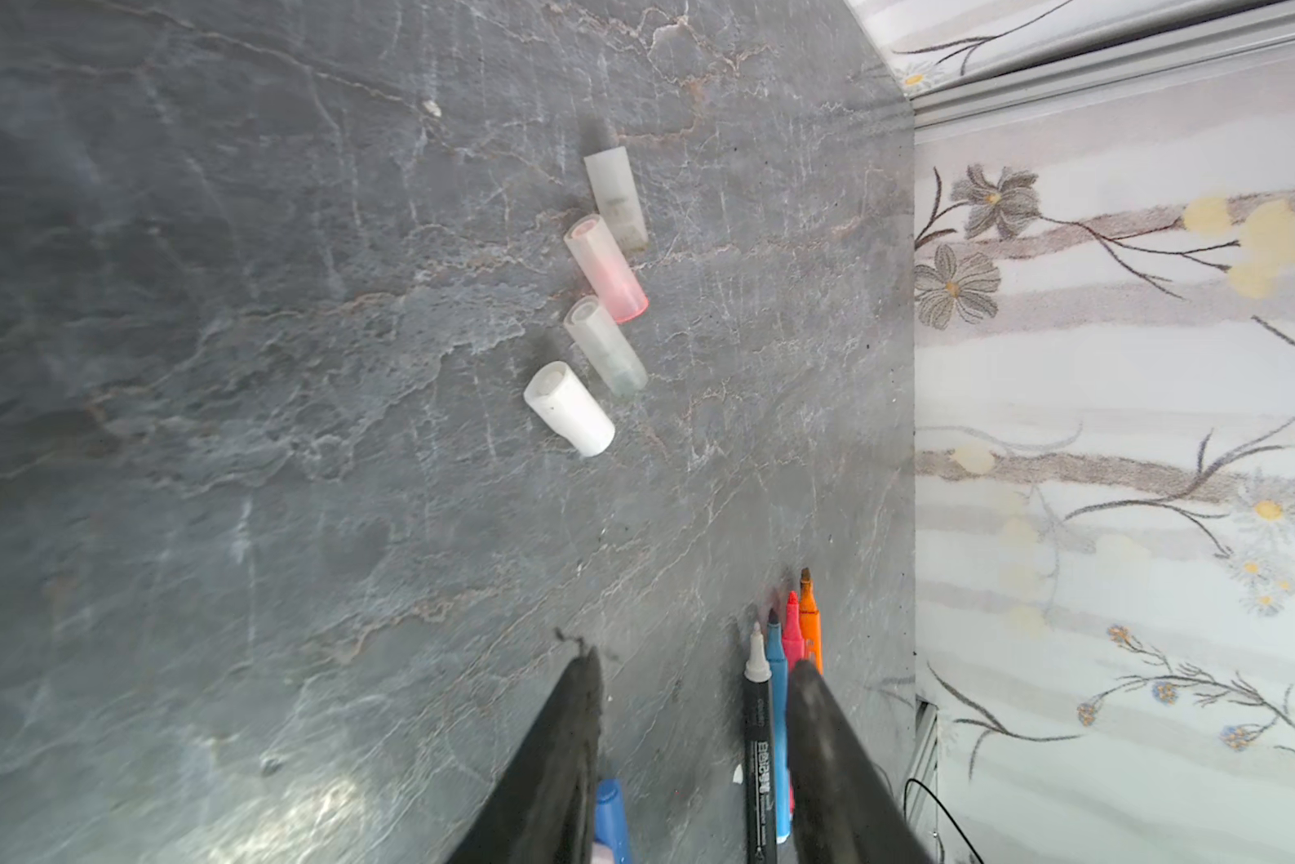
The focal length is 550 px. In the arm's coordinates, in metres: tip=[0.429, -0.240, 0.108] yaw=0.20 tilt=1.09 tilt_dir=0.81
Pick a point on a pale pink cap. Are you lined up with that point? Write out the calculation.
Pale pink cap: pixel (592, 242)
Going straight down, the gripper lands at: (401, 586)
Offset right in the picture ≈ 0.054 m
Offset up in the picture ≈ 0.096 m
Picture right, in the arm's axes = (cos(yaw), sin(yaw)) = (cos(0.20), sin(0.20)) = (0.980, 0.199)
Picture up, in the arm's axes = (-sin(yaw), cos(yaw)) = (-0.199, 0.980)
Move = offset right × picture right + offset up × picture up = 0.054 × (0.980, 0.199) + 0.096 × (-0.199, 0.980) = (0.034, 0.105) m
New position = tip + move = (0.429, -0.240) + (0.034, 0.105) = (0.463, -0.135) m
Length of the move = √(0.034² + 0.105²) = 0.110 m
Lined up (within 0.02 m)? 0.110 ≥ 0.02, so no
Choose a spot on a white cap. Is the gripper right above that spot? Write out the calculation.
White cap: pixel (560, 399)
Going straight down, the gripper lands at: (401, 586)
Offset right in the picture ≈ 0.041 m
Offset up in the picture ≈ 0.046 m
Picture right, in the arm's axes = (cos(yaw), sin(yaw)) = (cos(0.20), sin(0.20)) = (0.980, 0.199)
Picture up, in the arm's axes = (-sin(yaw), cos(yaw)) = (-0.199, 0.980)
Move = offset right × picture right + offset up × picture up = 0.041 × (0.980, 0.199) + 0.046 × (-0.199, 0.980) = (0.031, 0.053) m
New position = tip + move = (0.429, -0.240) + (0.031, 0.053) = (0.460, -0.187) m
Length of the move = √(0.031² + 0.053²) = 0.061 m
Lined up (within 0.02 m)? 0.061 ≥ 0.02, so no
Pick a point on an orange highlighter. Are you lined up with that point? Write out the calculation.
Orange highlighter: pixel (810, 603)
Going straight down, the gripper lands at: (401, 586)
Offset right in the picture ≈ 0.259 m
Offset up in the picture ≈ -0.074 m
Picture right, in the arm's axes = (cos(yaw), sin(yaw)) = (cos(0.20), sin(0.20)) = (0.980, 0.199)
Picture up, in the arm's axes = (-sin(yaw), cos(yaw)) = (-0.199, 0.980)
Move = offset right × picture right + offset up × picture up = 0.259 × (0.980, 0.199) + (-0.074) × (-0.199, 0.980) = (0.269, -0.021) m
New position = tip + move = (0.429, -0.240) + (0.269, -0.021) = (0.698, -0.261) m
Length of the move = √(0.269² + (-0.021)²) = 0.270 m
Lined up (within 0.02 m)? 0.270 ≥ 0.02, so no
